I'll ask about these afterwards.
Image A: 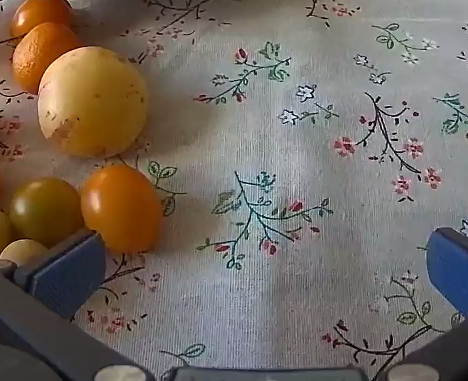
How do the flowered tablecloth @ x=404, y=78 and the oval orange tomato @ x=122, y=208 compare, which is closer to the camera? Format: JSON {"result": "oval orange tomato"}
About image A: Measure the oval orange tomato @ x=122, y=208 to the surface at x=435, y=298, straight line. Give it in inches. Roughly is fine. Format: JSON {"result_in": 5}
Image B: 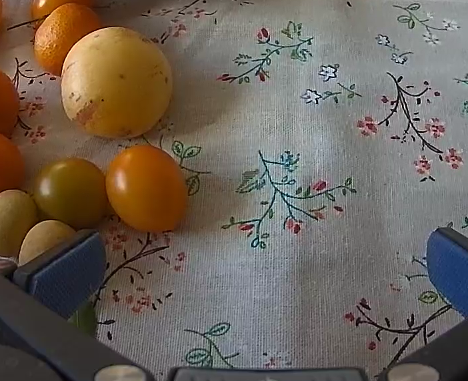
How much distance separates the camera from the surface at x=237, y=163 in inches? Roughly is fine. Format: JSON {"result_in": 8}
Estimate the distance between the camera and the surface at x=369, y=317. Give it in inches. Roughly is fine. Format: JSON {"result_in": 7}
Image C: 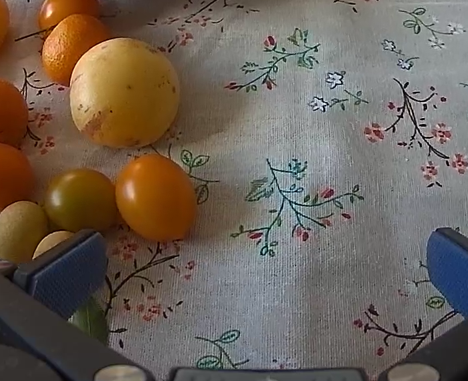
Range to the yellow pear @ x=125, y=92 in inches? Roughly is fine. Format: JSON {"result_in": 8}
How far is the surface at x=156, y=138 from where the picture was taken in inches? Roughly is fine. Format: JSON {"result_in": 9}
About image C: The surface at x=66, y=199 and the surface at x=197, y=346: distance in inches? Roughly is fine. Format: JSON {"result_in": 3}
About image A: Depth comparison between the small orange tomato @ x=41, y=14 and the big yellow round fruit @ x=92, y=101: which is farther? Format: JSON {"result": "small orange tomato"}
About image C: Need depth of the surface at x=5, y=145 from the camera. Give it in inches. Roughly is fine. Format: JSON {"result_in": 8}
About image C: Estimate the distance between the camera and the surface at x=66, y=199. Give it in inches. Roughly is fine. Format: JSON {"result_in": 8}
